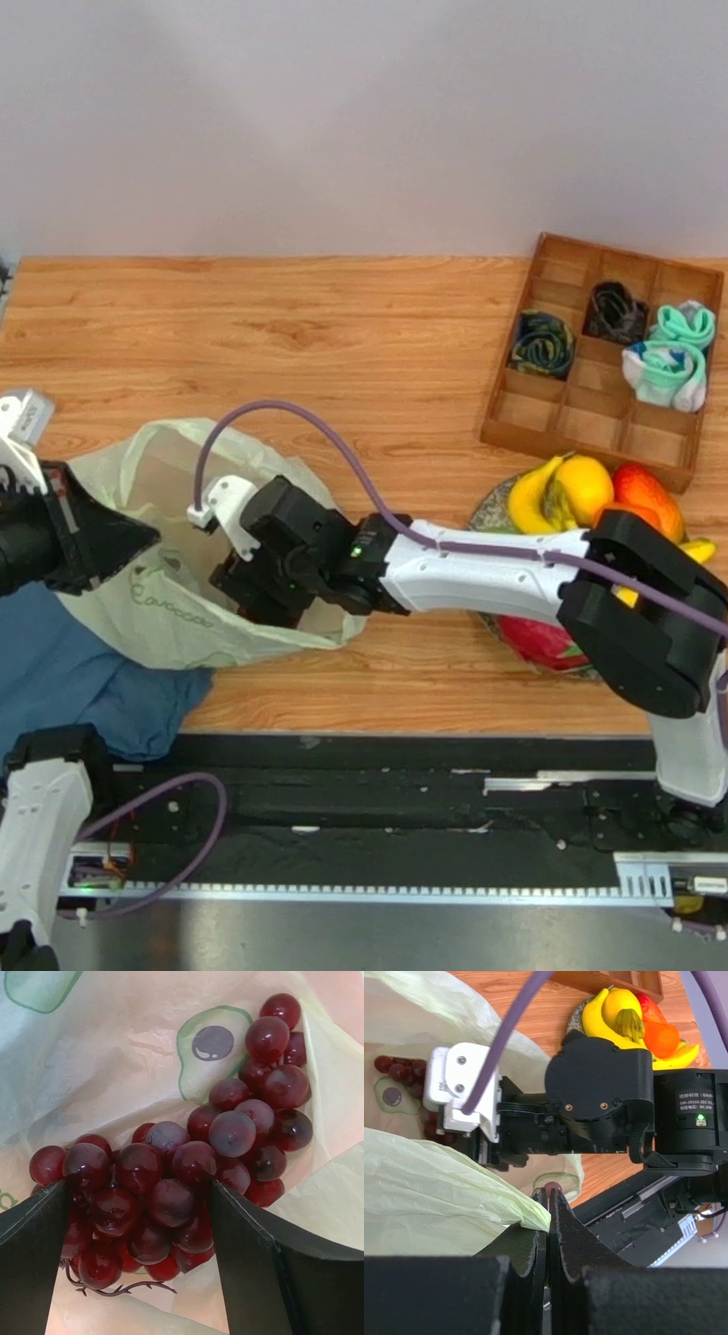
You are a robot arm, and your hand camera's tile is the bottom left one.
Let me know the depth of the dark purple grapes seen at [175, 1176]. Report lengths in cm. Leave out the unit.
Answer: 15.1
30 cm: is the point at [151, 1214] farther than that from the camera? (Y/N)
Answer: N
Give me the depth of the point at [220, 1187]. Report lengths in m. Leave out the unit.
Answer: 0.134
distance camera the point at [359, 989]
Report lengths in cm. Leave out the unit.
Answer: 19.8
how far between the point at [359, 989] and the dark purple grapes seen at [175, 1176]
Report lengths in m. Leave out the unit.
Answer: 0.153
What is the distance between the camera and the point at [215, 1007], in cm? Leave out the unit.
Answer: 18.3
